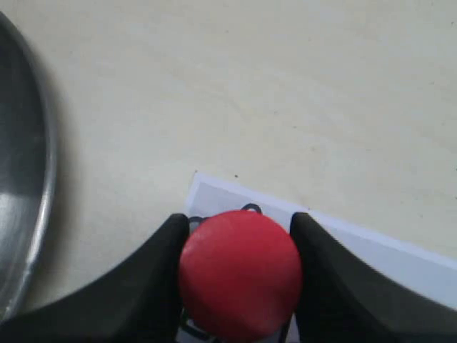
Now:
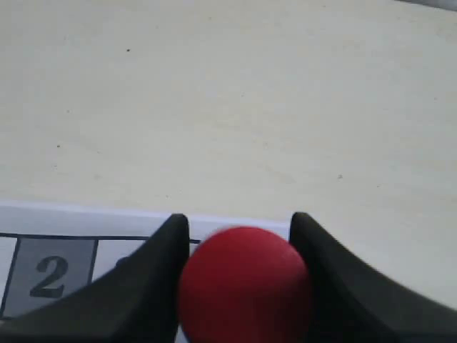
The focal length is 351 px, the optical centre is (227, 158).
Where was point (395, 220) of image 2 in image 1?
out of view
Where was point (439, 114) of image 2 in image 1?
out of view
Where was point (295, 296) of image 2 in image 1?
on the gripper
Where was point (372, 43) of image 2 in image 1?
out of view
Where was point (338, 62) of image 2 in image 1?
out of view
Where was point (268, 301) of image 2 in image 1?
moved
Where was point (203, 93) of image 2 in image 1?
out of view
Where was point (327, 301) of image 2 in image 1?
on the gripper
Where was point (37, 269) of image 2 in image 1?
out of view
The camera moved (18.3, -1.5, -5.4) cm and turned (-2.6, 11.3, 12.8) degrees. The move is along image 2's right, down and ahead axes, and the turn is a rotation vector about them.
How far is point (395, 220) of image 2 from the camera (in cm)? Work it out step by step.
Same point in image 1: out of view, so can't triangulate
Depth by eye ≈ 24.6 cm
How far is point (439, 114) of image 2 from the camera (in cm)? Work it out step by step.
Same point in image 1: out of view, so can't triangulate
Depth by eye ≈ 27.8 cm
